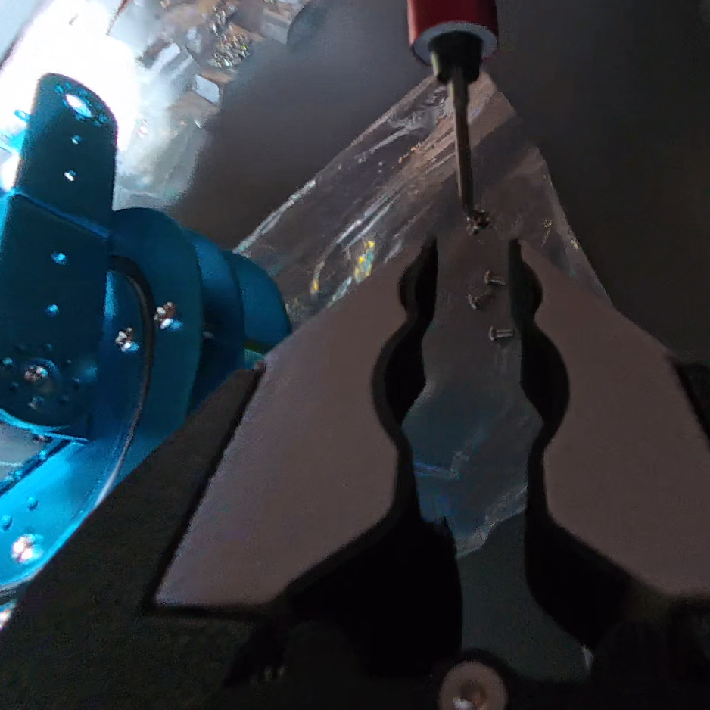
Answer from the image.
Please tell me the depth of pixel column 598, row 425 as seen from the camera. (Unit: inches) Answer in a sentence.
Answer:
Seen from the camera, pixel column 598, row 425 lies at a depth of 3.2in.
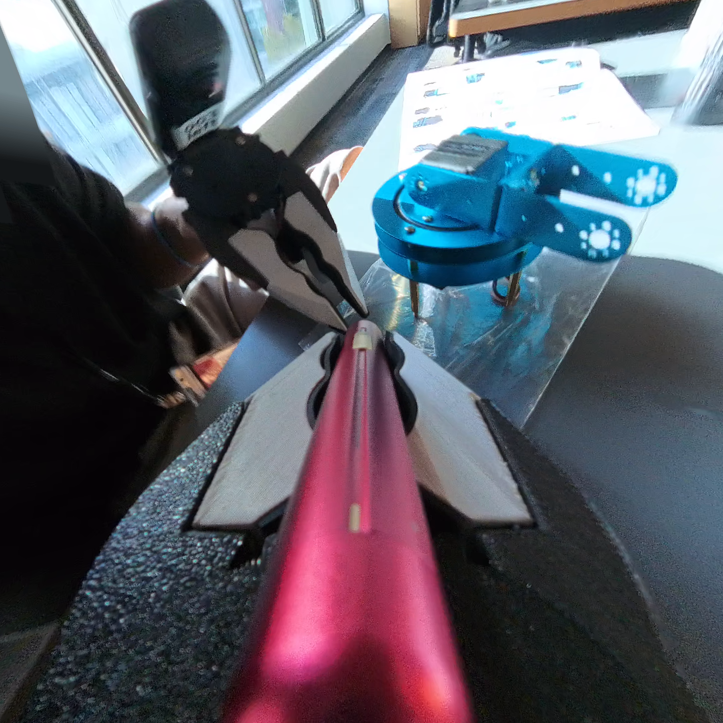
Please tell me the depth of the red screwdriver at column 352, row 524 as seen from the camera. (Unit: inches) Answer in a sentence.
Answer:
Seen from the camera, the red screwdriver at column 352, row 524 lies at a depth of 1.9in.
